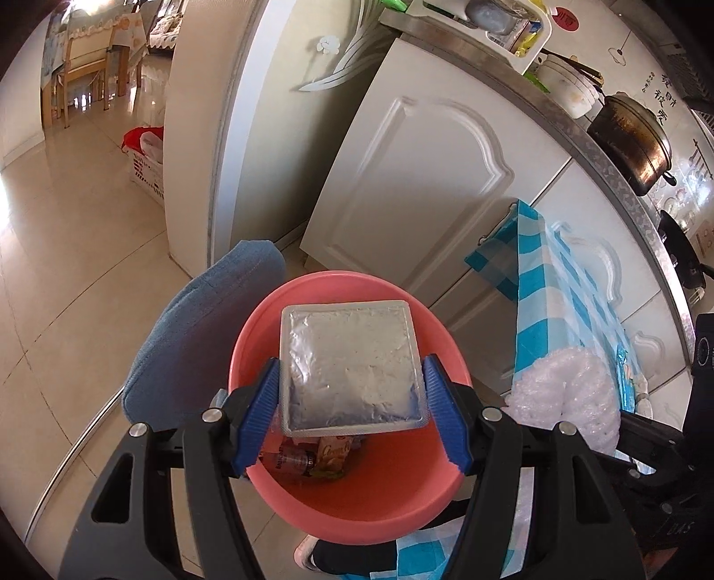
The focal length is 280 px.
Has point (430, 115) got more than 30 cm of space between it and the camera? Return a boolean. True
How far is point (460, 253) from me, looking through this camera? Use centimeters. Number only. 57.7
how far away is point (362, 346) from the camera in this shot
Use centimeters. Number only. 12.0
